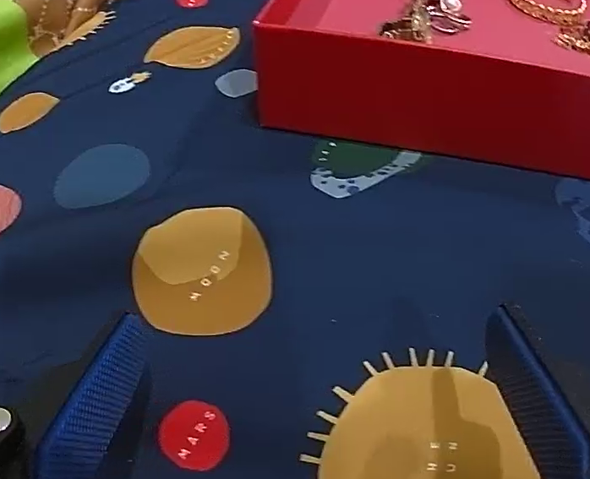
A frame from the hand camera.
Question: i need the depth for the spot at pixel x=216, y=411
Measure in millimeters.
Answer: Estimated at 139 mm.

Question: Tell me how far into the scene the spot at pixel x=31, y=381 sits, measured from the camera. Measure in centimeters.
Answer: I'd estimate 14.1 cm.

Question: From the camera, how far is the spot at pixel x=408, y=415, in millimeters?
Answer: The depth is 137 mm.

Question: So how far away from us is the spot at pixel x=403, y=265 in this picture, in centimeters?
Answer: It's 16.9 cm away.

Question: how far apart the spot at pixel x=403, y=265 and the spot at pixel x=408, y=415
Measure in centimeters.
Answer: 5.2 cm or so.

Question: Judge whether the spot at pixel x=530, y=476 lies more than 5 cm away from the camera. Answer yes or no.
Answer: Yes.

